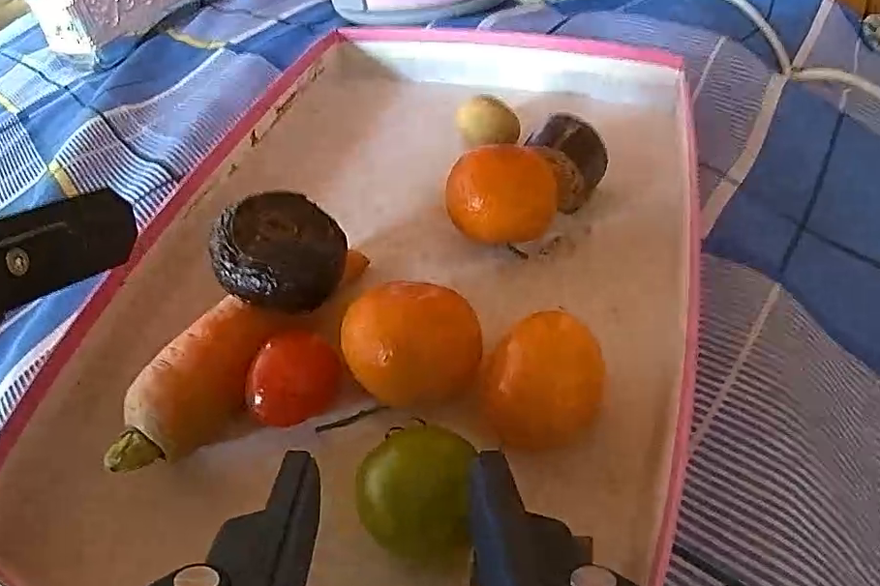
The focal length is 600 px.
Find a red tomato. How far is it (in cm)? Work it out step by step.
Position in the image: (292, 379)
Edges: (246, 401), (335, 357)
Apparent span = √((335 - 246)² + (401 - 357)²) = 99 px
Physical span ≈ 2.9 cm
Depth = focal length · physical span / apparent span = 600 · 2.9 / 99 = 17.6 cm
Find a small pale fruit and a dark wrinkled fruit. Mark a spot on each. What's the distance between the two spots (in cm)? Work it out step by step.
Small pale fruit: pixel (486, 120), depth ≈ 24.1 cm
Dark wrinkled fruit: pixel (278, 249), depth ≈ 17.5 cm
Offset across the image ≈ 9.6 cm
Depth offset = 24.1 - 17.5 = 6.6 cm
Total distance = √(offset across the image² + depth offset²) = √(9.6² + 6.6²) = 11.6 cm
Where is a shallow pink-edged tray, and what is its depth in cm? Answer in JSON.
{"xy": [687, 253], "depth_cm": 17.1}
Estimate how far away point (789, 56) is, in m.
0.289
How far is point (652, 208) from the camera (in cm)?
21.8
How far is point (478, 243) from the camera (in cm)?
22.1
